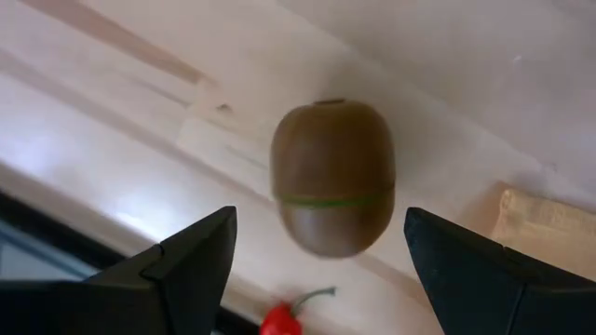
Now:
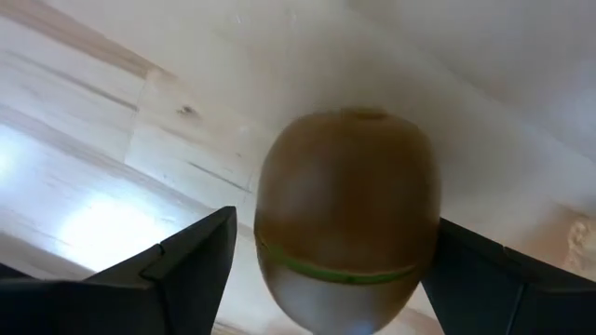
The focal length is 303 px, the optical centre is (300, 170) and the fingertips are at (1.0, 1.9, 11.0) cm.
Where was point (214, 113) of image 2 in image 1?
[243, 109]
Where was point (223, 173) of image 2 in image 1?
[249, 154]
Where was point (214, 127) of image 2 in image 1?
[243, 119]
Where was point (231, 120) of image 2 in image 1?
[255, 114]
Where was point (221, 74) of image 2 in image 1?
[248, 82]
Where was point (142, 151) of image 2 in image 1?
[190, 136]
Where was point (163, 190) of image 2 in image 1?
[206, 169]
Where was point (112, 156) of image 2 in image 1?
[168, 141]
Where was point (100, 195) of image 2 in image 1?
[157, 172]
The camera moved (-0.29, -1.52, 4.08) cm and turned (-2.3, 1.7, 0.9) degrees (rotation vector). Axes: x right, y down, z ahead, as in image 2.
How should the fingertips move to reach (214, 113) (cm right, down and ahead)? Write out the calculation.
Same point in image 1: (243, 109)
Lens distortion: small
With the camera's turn undone = (243, 109) rotated by (2.3, -1.7, -0.9) degrees = (232, 97)
Parallax in x = 232 − 214 = 18 px
Pixels from centre = 232 − 300 = -68 px
Depth = (focal length × move right − pixels from centre × move ahead) / parallax = (303 × (-0.29) − (-68) × 4.08) / 18 = (-87.87 − (-277.44)) / 18 = 189.57 / 18 = 10.5 cm
Right of the camera = (x − centre x) × depth / focal length = (214 − 300) × 10.5 / 303 = -3.0 cm
Down from the camera = (y − centre y) × depth / focal length = (113 − 170) × 10.5 / 303 = -2.0 cm
From the fingertips = (right, down, depth) − fingertips = (-3.0, -2.0, 10.5) − (1.0, 1.9, 11.0) = (-4.0, -3.9, -0.5) cm
Between the fingers? no
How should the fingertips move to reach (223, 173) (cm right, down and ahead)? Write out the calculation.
Same point in image 1: (249, 154)
Lens distortion: small
With the camera's turn undone = (249, 154) rotated by (2.3, -1.7, -0.9) degrees = (239, 143)
Parallax in y = 143 − 173 = -30 px
Pixels from centre = 143 − 170 = -27 px
Depth = (focal length × move down − pixels from centre × move ahead) / parallax = (303 × (-1.52) − (-27) × 4.08) / (-30) = (-460.56 − (-110.16)) / (-30) = -350.4 / (-30) = 11.7 cm
Right of the camera = (x − centre x) × depth / focal length = (223 − 300) × 11.7 / 303 = -3.0 cm
Down from the camera = (y − centre y) × depth / focal length = (173 − 170) × 11.7 / 303 = 0.1 cm
From the fingertips = (right, down, depth) − fingertips = (-3.0, 0.1, 11.7) − (1.0, 1.9, 11.0) = (-4.0, -1.8, 0.7) cm
Between the fingers? maybe
